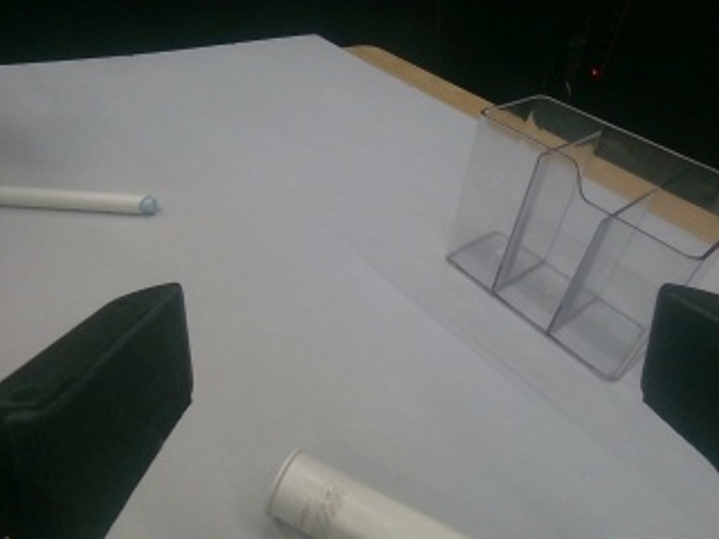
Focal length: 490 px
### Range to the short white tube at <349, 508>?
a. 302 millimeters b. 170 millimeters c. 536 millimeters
b

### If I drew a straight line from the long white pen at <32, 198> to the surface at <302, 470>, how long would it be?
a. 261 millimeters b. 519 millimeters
a

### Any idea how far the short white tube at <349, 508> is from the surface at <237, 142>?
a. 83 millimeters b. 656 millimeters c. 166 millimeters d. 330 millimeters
d

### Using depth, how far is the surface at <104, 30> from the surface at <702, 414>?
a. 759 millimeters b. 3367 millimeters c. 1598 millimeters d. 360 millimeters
a

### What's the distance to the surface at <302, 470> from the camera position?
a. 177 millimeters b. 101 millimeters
a

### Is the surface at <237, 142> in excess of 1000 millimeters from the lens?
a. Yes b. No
b

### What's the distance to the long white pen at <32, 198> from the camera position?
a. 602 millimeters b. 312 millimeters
b

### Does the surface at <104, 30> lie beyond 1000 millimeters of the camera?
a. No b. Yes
a

